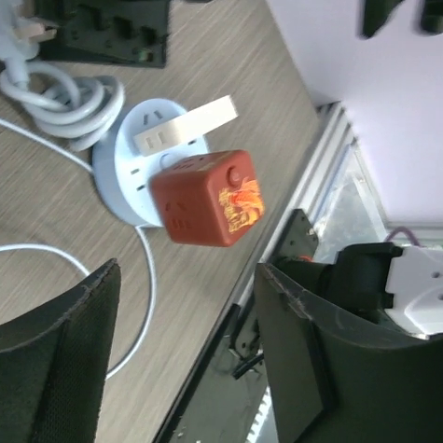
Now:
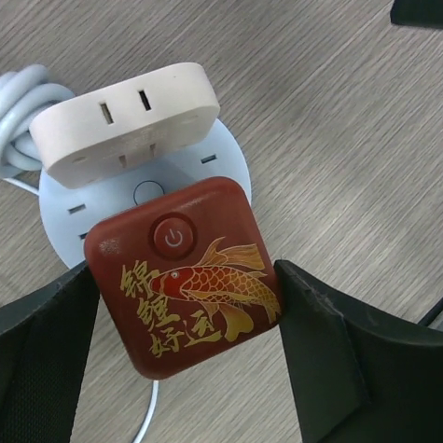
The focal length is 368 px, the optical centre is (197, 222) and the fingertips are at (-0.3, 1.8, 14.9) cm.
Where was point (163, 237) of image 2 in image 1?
[232, 177]
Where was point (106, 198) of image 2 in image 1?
[149, 164]
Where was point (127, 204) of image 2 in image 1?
[157, 167]
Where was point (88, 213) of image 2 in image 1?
[140, 174]
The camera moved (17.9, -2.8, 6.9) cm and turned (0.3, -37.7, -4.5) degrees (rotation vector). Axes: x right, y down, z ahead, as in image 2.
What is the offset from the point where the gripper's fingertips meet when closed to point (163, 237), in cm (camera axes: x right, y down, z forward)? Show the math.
Same point in image 1: (232, 177)
Lens distortion: small
Corrected for the turn = (232, 177) rotated by (-0.3, 37.7, 4.5) degrees = (547, 179)
Parallax in x = 547 - 163 = 384 px
Pixels from centre = 547 - 197 = 350 px
Depth = (focal length * move right - pixels from centre * move ahead) / parallax = (368 * 17.9 - 350 * 6.9) / 384 = (6587.2 - 2415) / 384 = 4172.2 / 384 = 10.9 cm
Right of the camera = (x - centre x) * depth / focal length = (163 - 197) * 10.9 / 368 = -1.0 cm
Down from the camera = (y - centre y) * depth / focal length = (237 - 222) * 10.9 / 368 = 0.4 cm
From the fingertips = (right, down, depth) - fingertips = (-1.0, 0.4, 10.9) - (-0.3, 1.8, 14.9) = (-0.7, -1.4, -4.0) cm
Between the fingers? no
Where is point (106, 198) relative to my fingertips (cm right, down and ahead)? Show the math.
Same point in image 1: (149, 164)
Lens distortion: small
Corrected for the turn = (149, 164) rotated by (-0.3, 37.7, 4.5) degrees = (417, 164)
Parallax in x = 417 - 106 = 311 px
Pixels from centre = 417 - 197 = 220 px
Depth = (focal length * move right - pixels from centre * move ahead) / parallax = (368 * 17.9 - 220 * 6.9) / 311 = (6587.2 - 1518) / 311 = 5069.2 / 311 = 16.3 cm
Right of the camera = (x - centre x) * depth / focal length = (106 - 197) * 16.3 / 368 = -4.0 cm
Down from the camera = (y - centre y) * depth / focal length = (198 - 222) * 16.3 / 368 = -1.1 cm
From the fingertips = (right, down, depth) - fingertips = (-4.0, -1.1, 16.3) - (-0.3, 1.8, 14.9) = (-3.7, -2.9, 1.4) cm
Between the fingers? no
